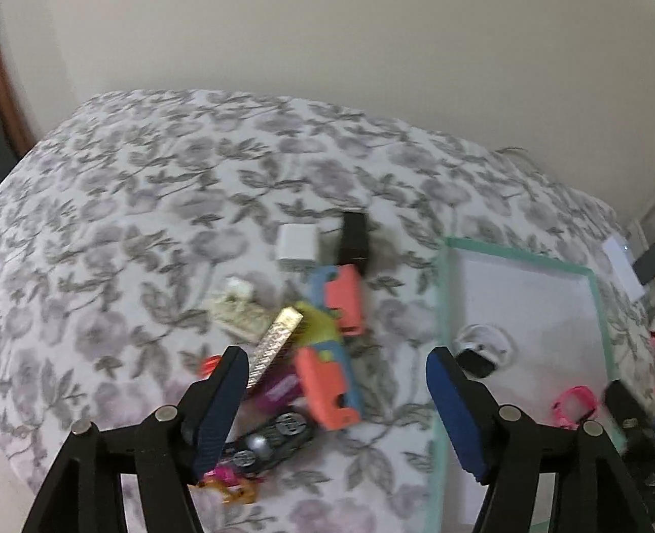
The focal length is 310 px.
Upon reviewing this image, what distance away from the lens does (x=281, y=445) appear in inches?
7.25

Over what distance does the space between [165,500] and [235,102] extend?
0.565 meters

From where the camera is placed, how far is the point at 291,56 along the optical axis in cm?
44.5

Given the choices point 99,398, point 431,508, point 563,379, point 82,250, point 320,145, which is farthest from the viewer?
point 320,145

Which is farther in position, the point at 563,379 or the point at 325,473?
the point at 563,379

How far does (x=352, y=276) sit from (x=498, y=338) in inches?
5.90

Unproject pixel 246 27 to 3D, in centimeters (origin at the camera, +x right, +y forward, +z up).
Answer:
(-14.3, 41.2, 41.6)

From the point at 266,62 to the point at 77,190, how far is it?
38.3 centimetres

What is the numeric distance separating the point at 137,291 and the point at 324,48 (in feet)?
1.474

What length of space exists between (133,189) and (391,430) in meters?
0.414

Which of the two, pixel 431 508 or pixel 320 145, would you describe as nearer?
pixel 431 508

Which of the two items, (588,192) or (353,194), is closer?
(353,194)

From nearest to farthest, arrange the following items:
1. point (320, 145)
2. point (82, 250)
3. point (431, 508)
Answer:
point (431, 508) < point (82, 250) < point (320, 145)

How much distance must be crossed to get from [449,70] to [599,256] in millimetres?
374

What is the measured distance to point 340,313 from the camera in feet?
0.851

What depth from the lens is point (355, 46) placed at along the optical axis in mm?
407

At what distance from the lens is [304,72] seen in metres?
0.465

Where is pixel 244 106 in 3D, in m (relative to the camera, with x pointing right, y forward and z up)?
(-0.143, 0.469, 0.271)

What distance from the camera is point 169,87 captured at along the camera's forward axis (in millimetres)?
535

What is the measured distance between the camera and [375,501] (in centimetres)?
18.9

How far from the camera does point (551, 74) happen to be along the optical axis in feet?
1.062

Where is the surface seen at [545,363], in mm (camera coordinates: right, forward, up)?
(224, 253, -99)

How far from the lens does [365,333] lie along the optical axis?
26.9 centimetres
